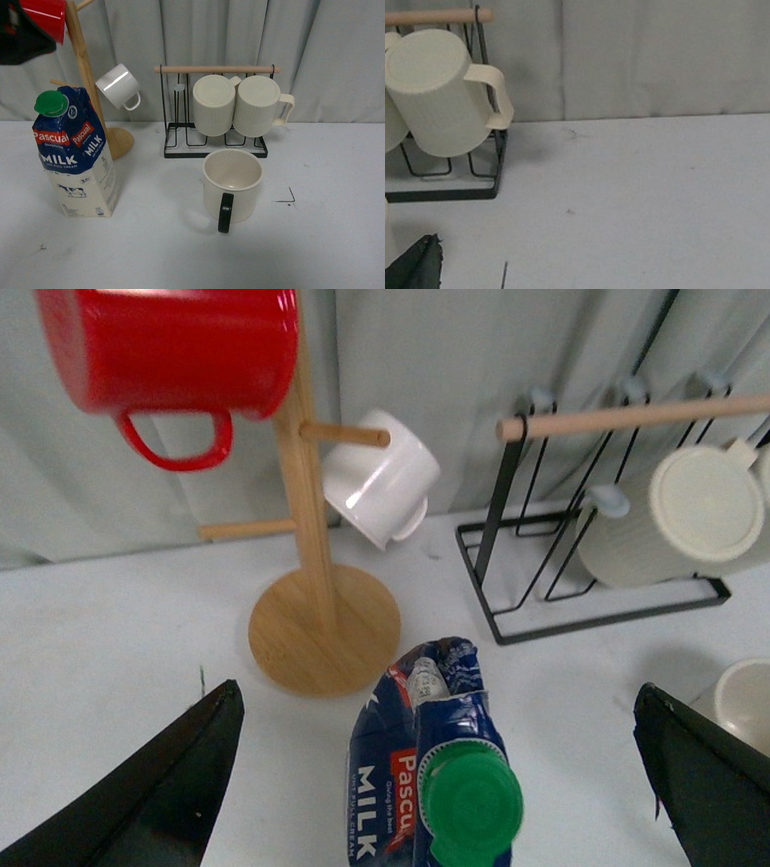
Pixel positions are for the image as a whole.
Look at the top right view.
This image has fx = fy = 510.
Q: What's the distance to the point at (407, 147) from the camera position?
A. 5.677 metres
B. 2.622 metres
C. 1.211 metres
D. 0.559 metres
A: D
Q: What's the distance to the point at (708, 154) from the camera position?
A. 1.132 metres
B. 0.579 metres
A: B
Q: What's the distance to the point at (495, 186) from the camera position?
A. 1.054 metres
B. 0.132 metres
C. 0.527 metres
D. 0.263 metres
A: C
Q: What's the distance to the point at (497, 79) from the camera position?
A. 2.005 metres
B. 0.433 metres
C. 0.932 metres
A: B
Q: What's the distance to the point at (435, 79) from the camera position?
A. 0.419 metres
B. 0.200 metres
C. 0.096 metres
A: A
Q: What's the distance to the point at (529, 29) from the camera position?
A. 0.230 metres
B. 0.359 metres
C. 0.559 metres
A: C
